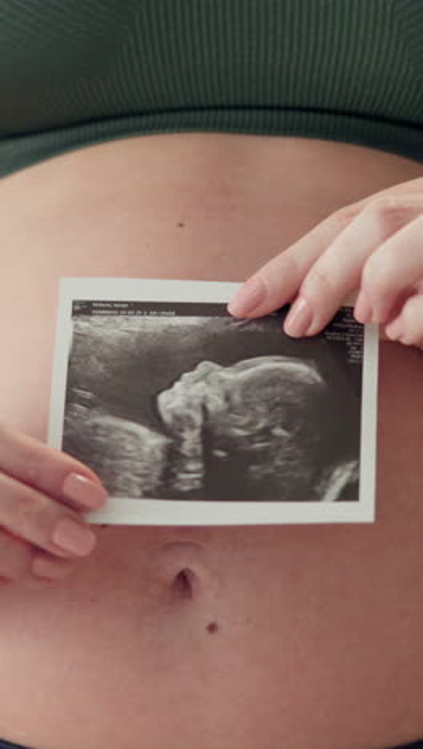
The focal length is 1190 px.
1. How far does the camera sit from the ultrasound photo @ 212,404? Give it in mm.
That's 397 mm.
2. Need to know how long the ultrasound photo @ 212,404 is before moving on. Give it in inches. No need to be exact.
Around 4 in, longest side.
